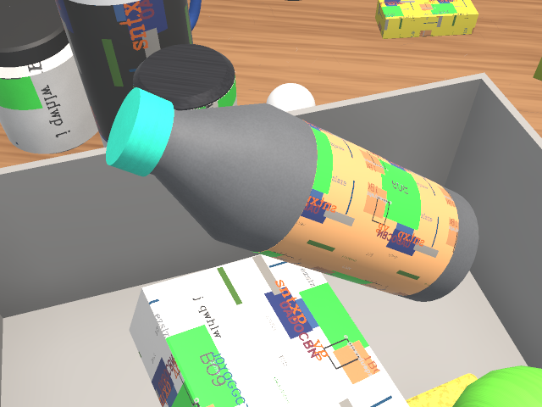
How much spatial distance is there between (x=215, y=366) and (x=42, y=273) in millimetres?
154

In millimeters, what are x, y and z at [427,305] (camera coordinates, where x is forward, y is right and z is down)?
(345, 97, 63)

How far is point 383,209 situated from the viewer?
229 mm

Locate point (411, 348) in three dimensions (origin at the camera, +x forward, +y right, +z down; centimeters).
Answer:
(32.7, 8.2, 8.5)

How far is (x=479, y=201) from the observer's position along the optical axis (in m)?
0.330

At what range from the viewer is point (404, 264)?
0.243 metres

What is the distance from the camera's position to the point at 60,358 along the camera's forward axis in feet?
1.065

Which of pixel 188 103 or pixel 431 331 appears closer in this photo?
pixel 188 103

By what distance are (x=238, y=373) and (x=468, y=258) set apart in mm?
120

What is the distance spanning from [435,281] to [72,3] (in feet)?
0.780

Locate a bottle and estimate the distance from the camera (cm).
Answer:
(300, 194), 20.8 cm

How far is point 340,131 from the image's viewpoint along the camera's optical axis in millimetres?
301

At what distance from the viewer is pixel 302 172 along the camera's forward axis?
8.18 inches

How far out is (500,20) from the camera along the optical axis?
1.811 feet

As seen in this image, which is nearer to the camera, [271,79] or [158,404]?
[158,404]

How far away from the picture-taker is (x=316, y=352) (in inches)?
9.22

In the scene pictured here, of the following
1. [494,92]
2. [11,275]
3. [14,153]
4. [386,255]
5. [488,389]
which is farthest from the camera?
[14,153]

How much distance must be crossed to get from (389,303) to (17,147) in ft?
0.999
